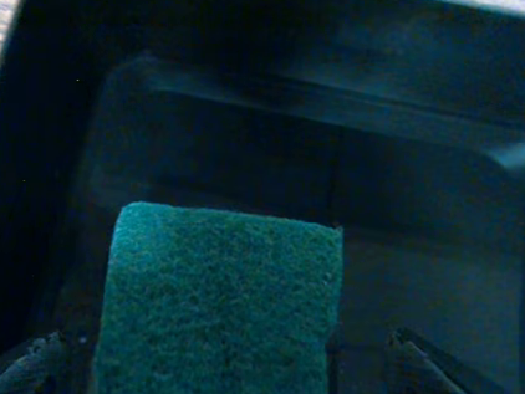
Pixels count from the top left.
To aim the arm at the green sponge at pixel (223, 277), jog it 0.0 inches to the left and 0.7 inches up.
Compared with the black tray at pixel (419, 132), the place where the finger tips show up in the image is lower.
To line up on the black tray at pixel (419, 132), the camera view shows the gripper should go up.
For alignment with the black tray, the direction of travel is right.
